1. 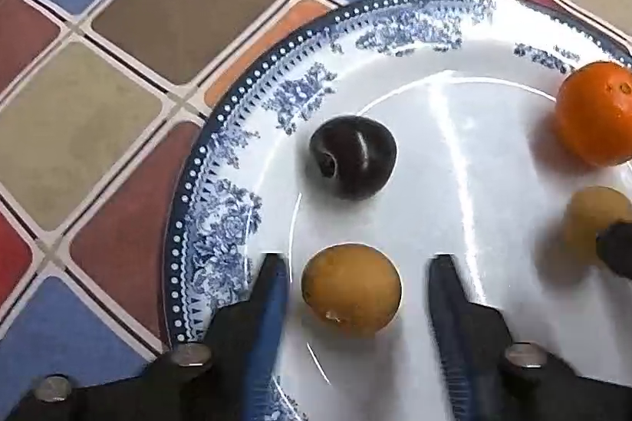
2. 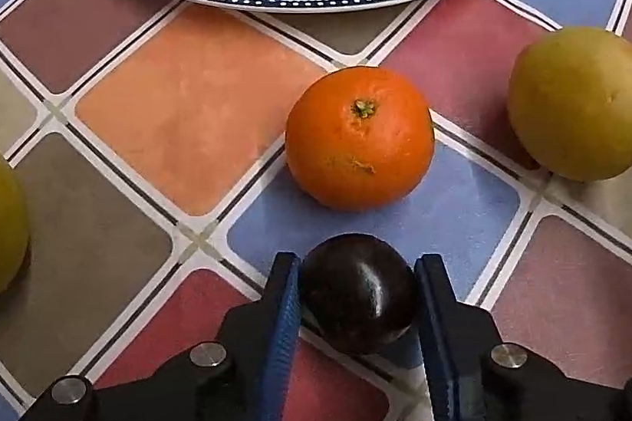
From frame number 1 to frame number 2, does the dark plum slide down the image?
Yes.
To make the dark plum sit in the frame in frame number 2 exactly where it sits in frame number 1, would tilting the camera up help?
No.
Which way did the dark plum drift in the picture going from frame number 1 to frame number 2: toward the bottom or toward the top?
Toward the bottom.
